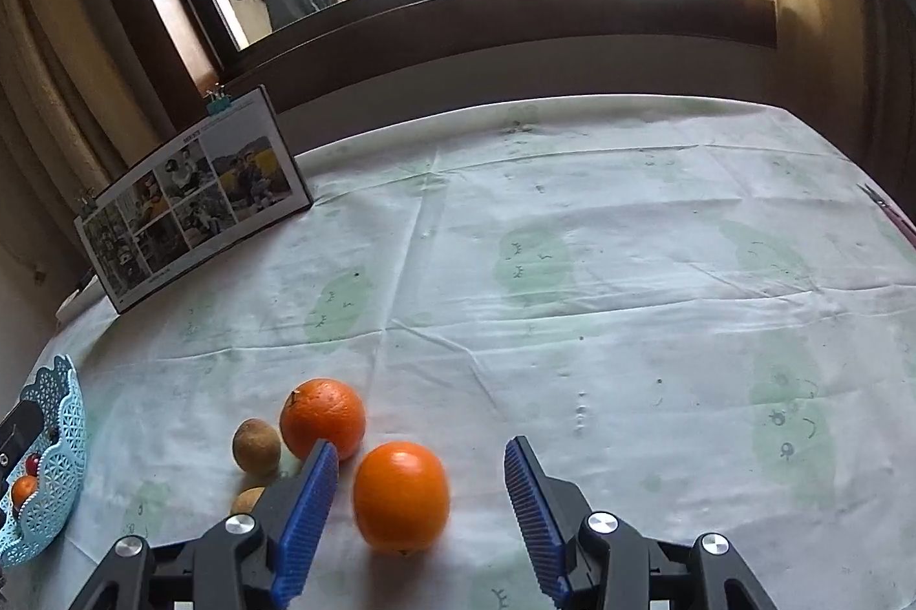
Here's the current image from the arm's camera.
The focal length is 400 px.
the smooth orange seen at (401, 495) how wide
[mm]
~33 millimeters.

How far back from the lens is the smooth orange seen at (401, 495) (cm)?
~12.0 centimeters.

